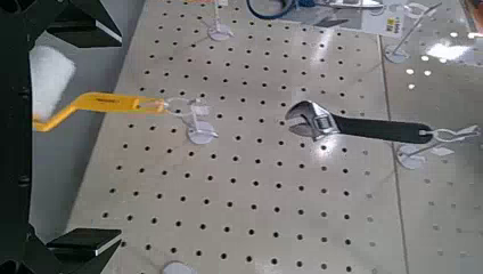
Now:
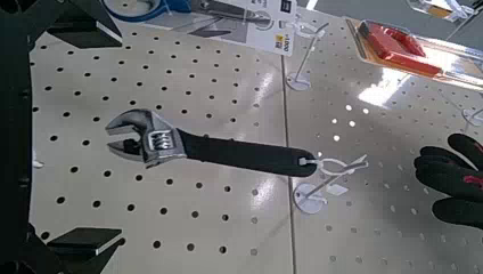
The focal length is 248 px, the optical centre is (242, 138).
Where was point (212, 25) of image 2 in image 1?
[333, 16]
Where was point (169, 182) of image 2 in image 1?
[302, 145]
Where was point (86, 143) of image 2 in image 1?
[240, 118]
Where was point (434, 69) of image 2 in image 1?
out of view
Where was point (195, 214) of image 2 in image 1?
[324, 168]
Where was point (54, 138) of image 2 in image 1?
[218, 116]
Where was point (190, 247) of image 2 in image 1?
[323, 190]
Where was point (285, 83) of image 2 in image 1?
[383, 57]
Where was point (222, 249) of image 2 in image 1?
[346, 193]
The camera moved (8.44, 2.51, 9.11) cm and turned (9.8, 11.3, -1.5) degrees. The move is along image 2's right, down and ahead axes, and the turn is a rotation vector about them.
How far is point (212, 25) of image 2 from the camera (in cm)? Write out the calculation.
Match in image 1: (333, 16)
Lens distortion: small
Corrected for the turn = (333, 16) rotated by (-9.8, -11.3, 1.5) degrees = (279, 71)
Parallax in x = 279 - 212 = 67 px
Pixels from centre = 279 - 242 = 37 px
Depth = (focal length * move right - pixels from centre * move ahead) / parallax = (248 * 8.44 - 37 * 9.11) / 67 = (2093.12 - 337.07) / 67 = 1756.05 / 67 = 26.2 cm
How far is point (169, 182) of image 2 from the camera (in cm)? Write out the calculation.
Match in image 1: (302, 145)
Lens distortion: small
Corrected for the turn = (302, 145) rotated by (-9.8, -11.3, 1.5) degrees = (252, 188)
Parallax in x = 252 - 169 = 83 px
Pixels from centre = 252 - 242 = 10 px
Depth = (focal length * move right - pixels from centre * move ahead) / parallax = (248 * 8.44 - 10 * 9.11) / 83 = (2093.12 - 91.1) / 83 = 2002.02 / 83 = 24.1 cm
